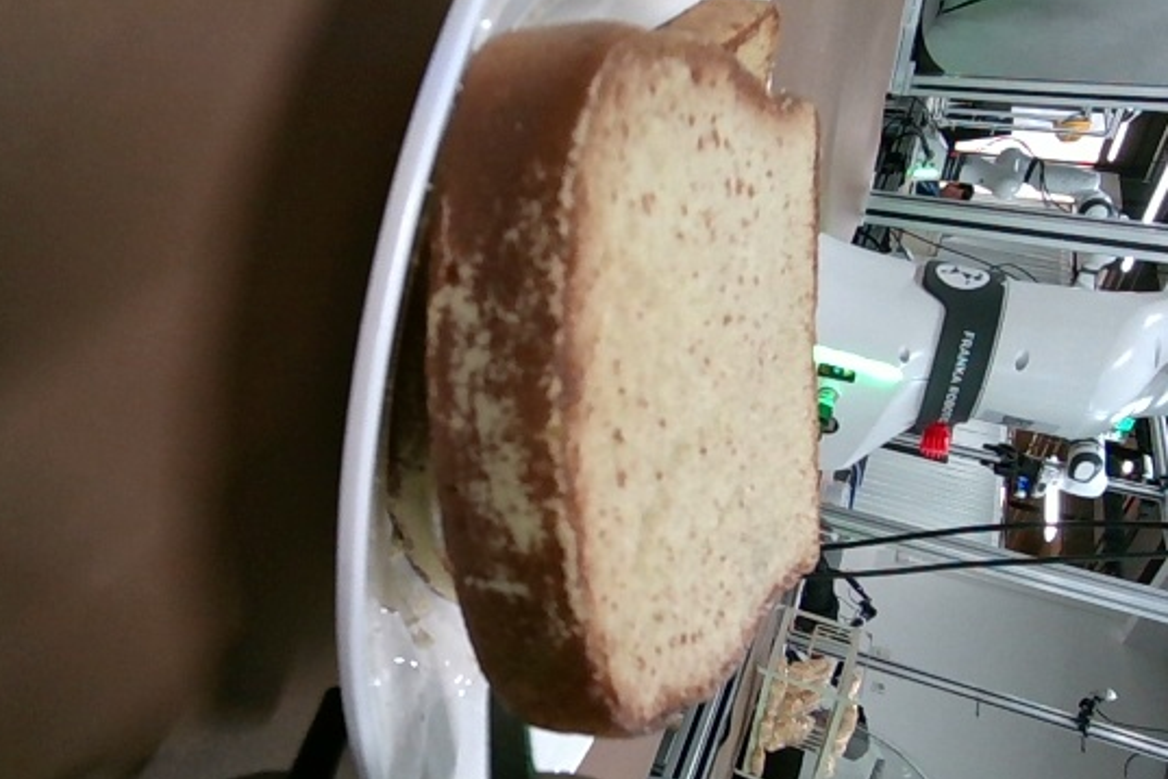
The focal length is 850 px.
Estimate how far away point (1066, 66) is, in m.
1.753
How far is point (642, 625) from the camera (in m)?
0.114
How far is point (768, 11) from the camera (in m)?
0.191
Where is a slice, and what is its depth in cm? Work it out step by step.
Pixel: (625, 273)
Endpoints: (622, 27), (622, 734)
Size in the image = 734 - 27 = 707 px
True size ~ 9.0 cm
Distance = focal length * true size / size in the image = 850 * 9.0 / 707 = 10.8 cm
